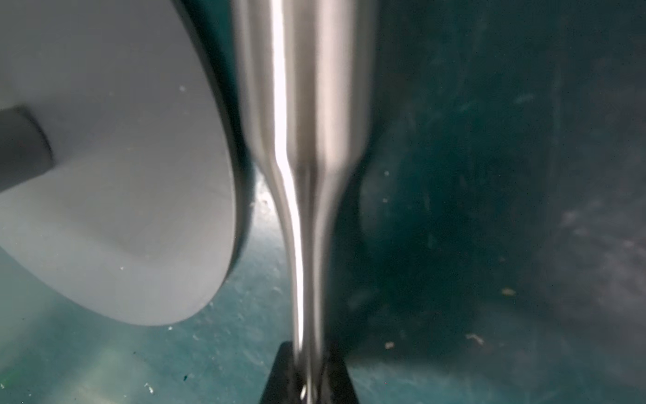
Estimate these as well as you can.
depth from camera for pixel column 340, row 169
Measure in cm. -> Approx. 6.1 cm
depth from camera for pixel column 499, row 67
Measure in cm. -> Approx. 5.1 cm
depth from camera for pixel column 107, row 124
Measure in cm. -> Approx. 7.7 cm
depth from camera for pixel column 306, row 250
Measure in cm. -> Approx. 6.9 cm
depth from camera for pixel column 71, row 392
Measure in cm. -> Approx. 20.4 cm
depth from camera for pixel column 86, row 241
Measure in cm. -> Approx. 10.7 cm
